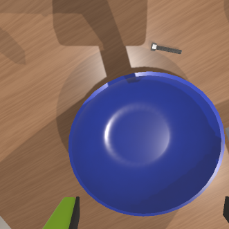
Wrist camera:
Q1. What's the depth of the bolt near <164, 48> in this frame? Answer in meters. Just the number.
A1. 0.201

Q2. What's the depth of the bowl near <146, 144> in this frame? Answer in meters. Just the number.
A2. 0.226

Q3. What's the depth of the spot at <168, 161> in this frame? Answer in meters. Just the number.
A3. 0.230

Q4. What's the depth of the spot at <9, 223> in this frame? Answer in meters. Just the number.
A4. 0.257

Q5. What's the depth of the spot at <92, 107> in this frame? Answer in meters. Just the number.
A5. 0.197

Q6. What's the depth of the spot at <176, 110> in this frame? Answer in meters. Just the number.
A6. 0.213

